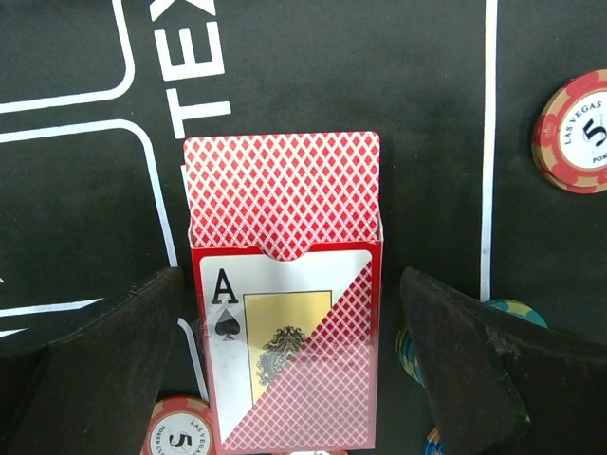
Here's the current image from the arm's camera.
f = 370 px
how far sideways is the red-and-cream round chip at (574, 133) from the tool tip
right 3.9 inches
Fingertips to the red diamond-patterned card box at (285, 360), what's the distance?
approximately 1.3 inches
How far ahead of the fingertips, along the approach axis, is the red-and-cream round chip at (574, 133)?
approximately 1.1 inches
